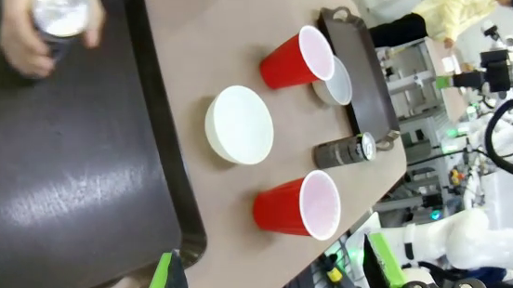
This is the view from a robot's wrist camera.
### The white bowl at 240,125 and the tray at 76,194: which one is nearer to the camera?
The nearer one is the tray.

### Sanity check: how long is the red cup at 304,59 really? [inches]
Somewhere around 5 in.

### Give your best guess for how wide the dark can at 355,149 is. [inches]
2 in, roughly.

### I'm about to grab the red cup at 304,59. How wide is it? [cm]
I'd say 8 cm.

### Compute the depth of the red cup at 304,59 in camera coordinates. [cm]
The camera is 52 cm from the red cup at 304,59.

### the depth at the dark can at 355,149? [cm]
Around 58 cm.

